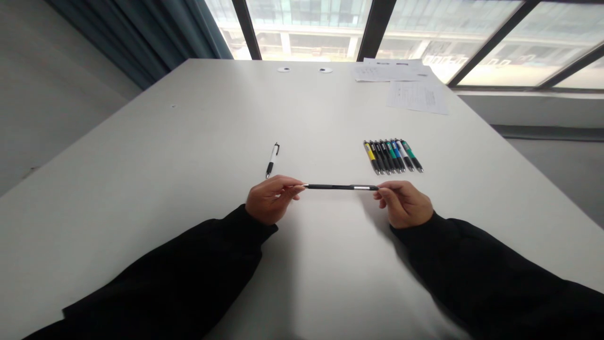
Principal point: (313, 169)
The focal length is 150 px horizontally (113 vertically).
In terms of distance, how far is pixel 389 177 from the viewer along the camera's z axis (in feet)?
1.15

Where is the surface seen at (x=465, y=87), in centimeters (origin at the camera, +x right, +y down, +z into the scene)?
(136.5, -98.2, 132.9)

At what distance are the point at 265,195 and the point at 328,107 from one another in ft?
1.59

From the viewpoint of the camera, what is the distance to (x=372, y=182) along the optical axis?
334 millimetres

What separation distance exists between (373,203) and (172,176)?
0.50 meters

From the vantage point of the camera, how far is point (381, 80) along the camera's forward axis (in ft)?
2.13

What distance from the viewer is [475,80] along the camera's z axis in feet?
4.69

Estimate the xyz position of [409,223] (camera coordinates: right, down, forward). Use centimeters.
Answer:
(14.8, 10.9, 22.8)

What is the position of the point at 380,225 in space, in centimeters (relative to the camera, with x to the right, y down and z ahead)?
(12.9, 14.5, 28.7)

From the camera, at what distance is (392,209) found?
242 mm

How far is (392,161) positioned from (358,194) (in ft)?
0.50

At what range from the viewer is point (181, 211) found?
364 millimetres

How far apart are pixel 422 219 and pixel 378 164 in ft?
0.62

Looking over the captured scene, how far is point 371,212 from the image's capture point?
0.30 metres

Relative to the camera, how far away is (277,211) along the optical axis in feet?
0.76

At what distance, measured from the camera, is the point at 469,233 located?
0.22 meters
